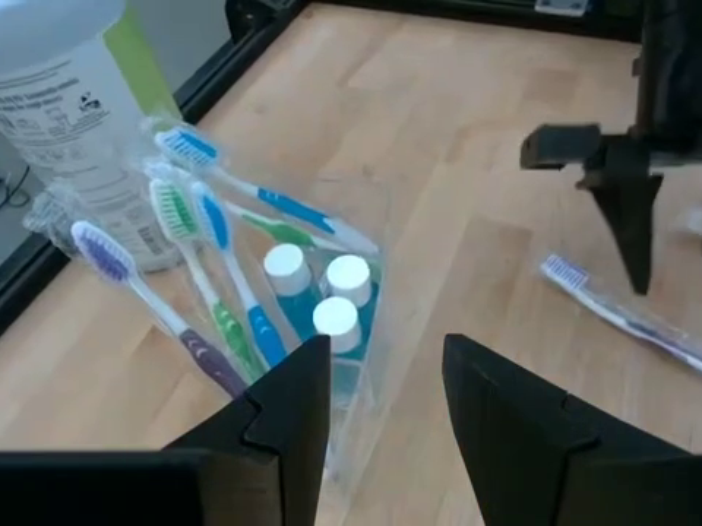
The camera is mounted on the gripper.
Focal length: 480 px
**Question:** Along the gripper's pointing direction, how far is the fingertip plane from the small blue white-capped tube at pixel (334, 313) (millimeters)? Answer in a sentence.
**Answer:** The forward offset of the small blue white-capped tube at pixel (334, 313) from the gripper's fingertips along the gripper's axis is 116 mm.

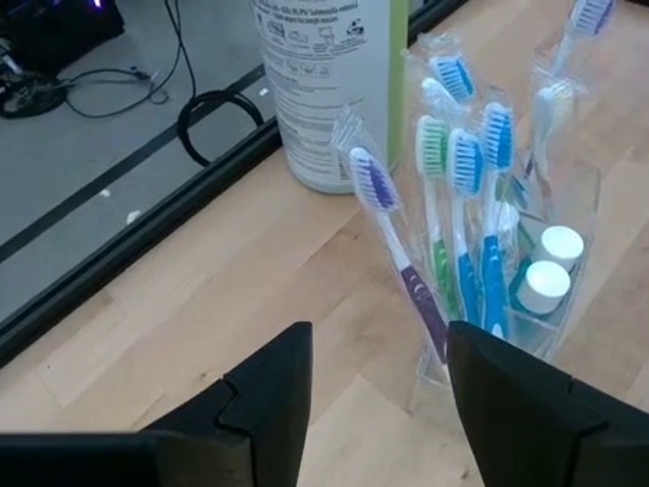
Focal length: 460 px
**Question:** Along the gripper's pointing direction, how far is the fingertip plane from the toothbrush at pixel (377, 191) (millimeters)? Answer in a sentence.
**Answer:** The forward offset of the toothbrush at pixel (377, 191) from the gripper's fingertips along the gripper's axis is 103 mm.

